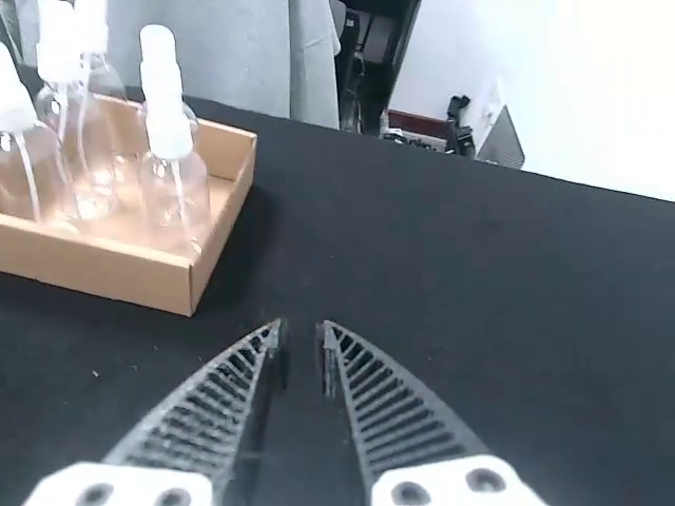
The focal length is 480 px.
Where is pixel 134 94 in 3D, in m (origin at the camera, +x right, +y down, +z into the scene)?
(-0.199, -0.156, 0.487)

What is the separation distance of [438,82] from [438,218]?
1.382 metres

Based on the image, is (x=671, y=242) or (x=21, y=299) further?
(x=671, y=242)

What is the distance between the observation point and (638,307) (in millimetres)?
355

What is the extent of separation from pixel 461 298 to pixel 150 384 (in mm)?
209

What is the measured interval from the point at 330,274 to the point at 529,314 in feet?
0.467

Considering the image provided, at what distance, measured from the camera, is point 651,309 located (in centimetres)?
35.5

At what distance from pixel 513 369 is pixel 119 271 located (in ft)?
0.812

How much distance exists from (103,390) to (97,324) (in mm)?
44

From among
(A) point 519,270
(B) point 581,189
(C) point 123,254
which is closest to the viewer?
(C) point 123,254

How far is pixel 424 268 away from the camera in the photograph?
0.352 meters

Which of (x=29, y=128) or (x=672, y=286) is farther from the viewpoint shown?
(x=672, y=286)

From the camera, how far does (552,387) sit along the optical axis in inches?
11.90

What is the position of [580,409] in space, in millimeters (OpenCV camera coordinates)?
(153, 99, 295)

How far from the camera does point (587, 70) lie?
1.049 meters

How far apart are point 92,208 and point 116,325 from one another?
10.3cm

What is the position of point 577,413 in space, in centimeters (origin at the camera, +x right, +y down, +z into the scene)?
(15.0, 10.1, 29.3)

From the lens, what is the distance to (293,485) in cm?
24.8

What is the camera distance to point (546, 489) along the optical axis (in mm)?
262

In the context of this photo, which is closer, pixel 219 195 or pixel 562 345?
pixel 562 345

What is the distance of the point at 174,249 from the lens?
0.335 meters

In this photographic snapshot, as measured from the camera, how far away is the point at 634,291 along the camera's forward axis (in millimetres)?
364

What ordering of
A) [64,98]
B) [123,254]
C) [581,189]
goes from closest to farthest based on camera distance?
[123,254], [64,98], [581,189]
